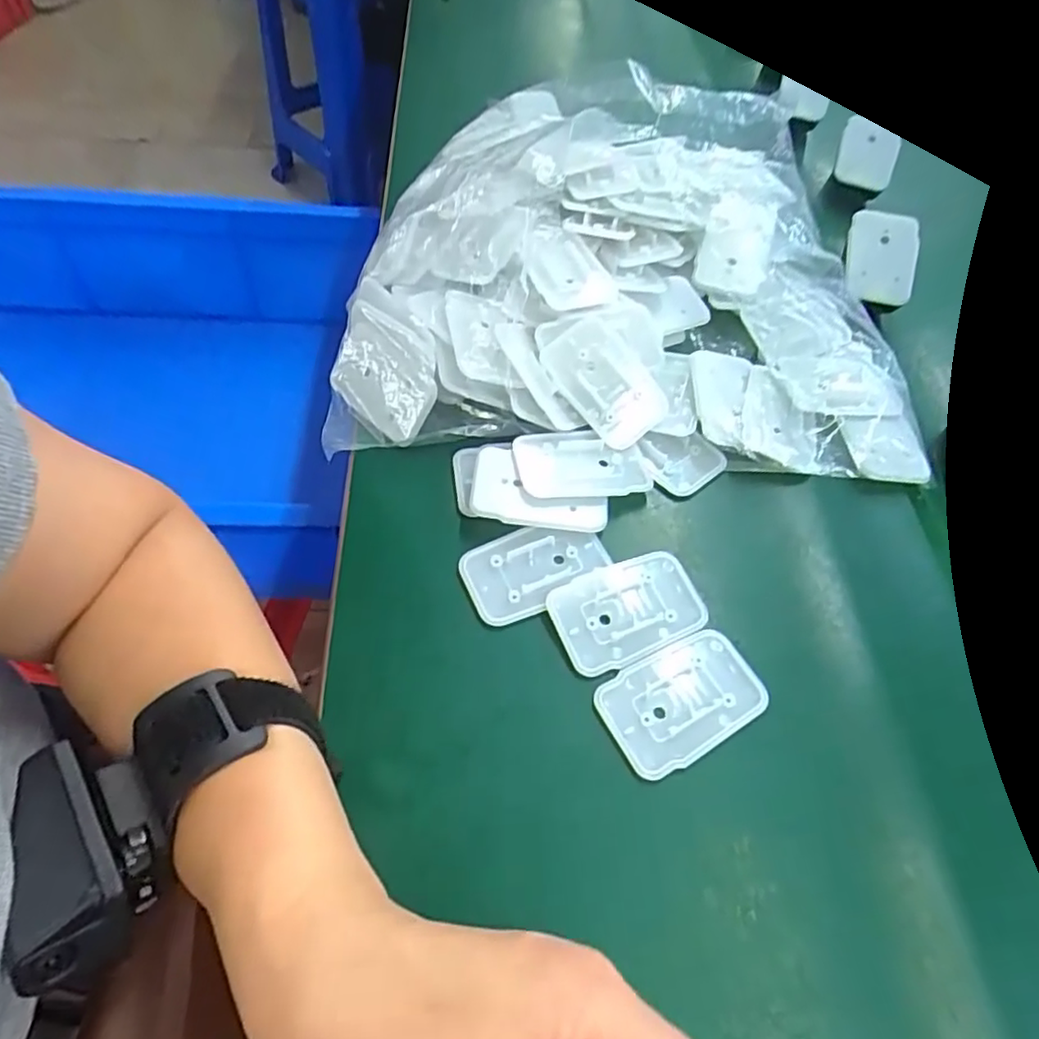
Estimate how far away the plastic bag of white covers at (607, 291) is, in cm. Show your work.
Endpoints: (323, 426), (917, 426)
Real size ≈ 35.2 cm
Apparent size = 917 - 323 = 594 px
Focal length ≈ 650 px
Distance = focal length × real size / apparent size = 650 × 35.2 / 594 = 38.5 cm
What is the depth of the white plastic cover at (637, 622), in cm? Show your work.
Endpoints: (561, 642), (689, 578)
Real size ≈ 6.5 cm
Apparent size = √((689 - 561)² + (642 - 578)²) = 143 px
Distance = focal length × real size / apparent size = 650 × 6.5 / 143 = 29.5 cm
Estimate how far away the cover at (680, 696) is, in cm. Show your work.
Endpoints: (616, 743), (746, 661)
Real size ≈ 6.5 cm
Apparent size = √((746 - 616)² + (743 - 661)²) = 154 px
Distance = focal length × real size / apparent size = 650 × 6.5 / 154 = 27.4 cm
